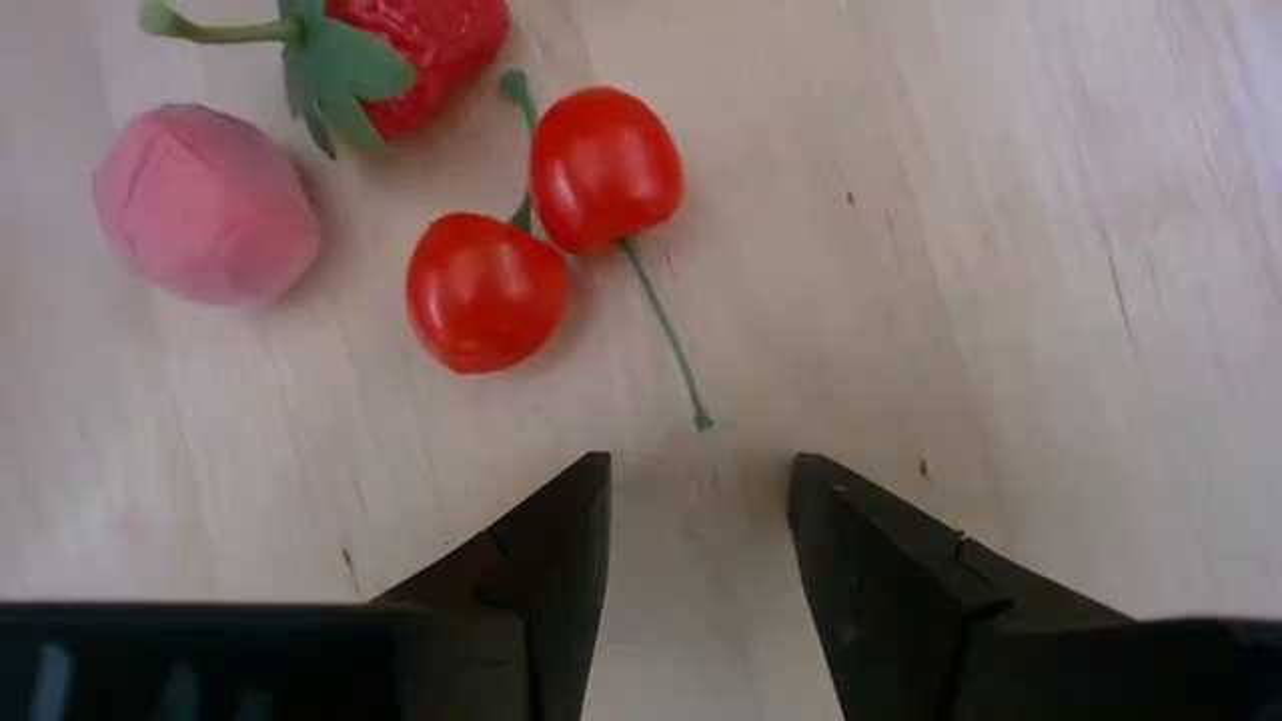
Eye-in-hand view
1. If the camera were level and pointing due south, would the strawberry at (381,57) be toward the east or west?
East.
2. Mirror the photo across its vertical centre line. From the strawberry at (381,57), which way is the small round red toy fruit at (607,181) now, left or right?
Left.
